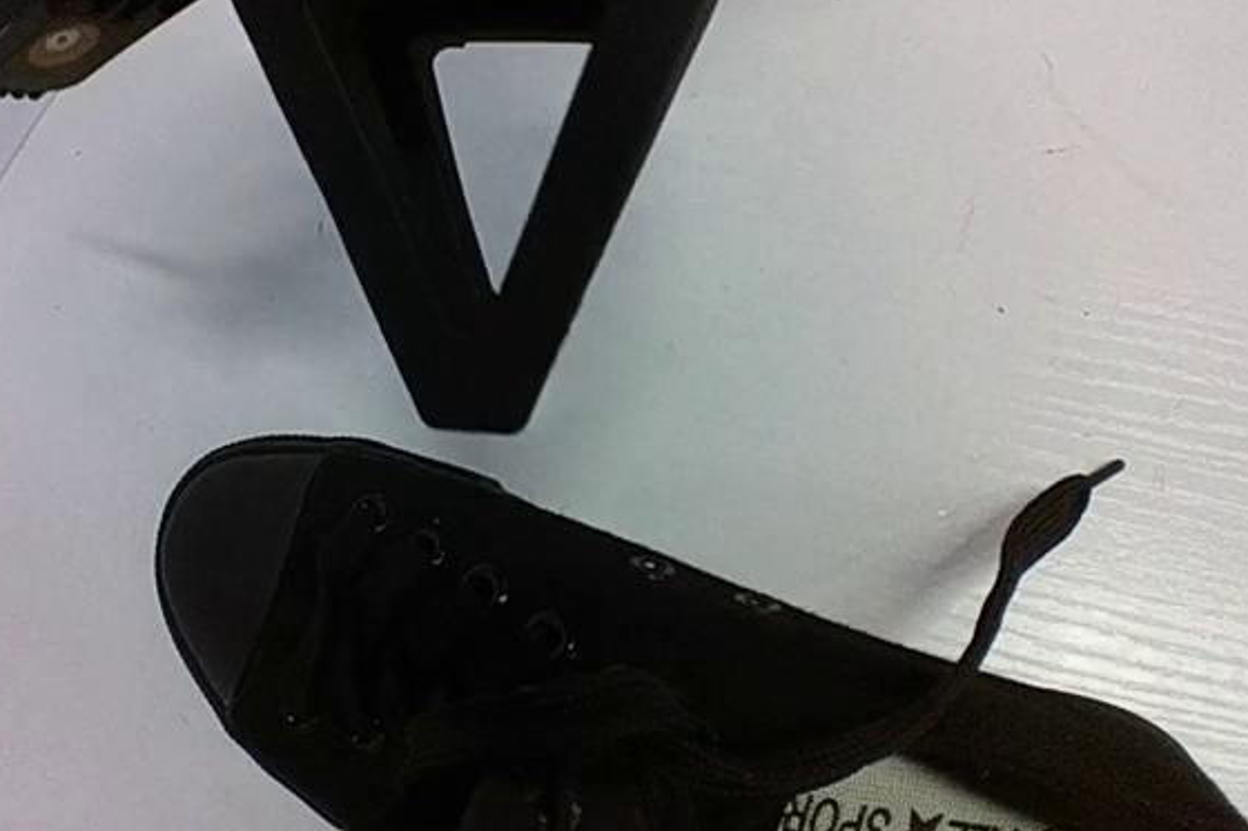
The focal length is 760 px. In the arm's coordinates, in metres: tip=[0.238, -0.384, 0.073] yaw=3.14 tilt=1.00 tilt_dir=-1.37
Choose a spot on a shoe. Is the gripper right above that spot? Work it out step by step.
Shoe: at (480, 678)
Going straight down, the gripper lands at: (667, 712)
Gap right in the picture ≈ -0.023 m
Gap up in the picture ≈ 0.006 m
Picture right, in the arm's axes = (cos(yaw), sin(yaw)) = (cos(3.14), sin(3.14)) = (-1.000, 0.002)
Picture up, in the arm's axes = (-sin(yaw), cos(yaw)) = (-0.002, -1.000)
Move = gap right × picture right + gap up × picture up = -0.023 × (-1.000, 0.002) + 0.006 × (-0.002, -1.000) = (0.023, -0.006) m
Target = tip + move = (0.238, -0.384) + (0.023, -0.006) = (0.261, -0.390) m
Length of the move = √(0.023² + (-0.006)²) = 0.024 m
Lined up (within 0.02 m)? 0.024 ≥ 0.02, so no
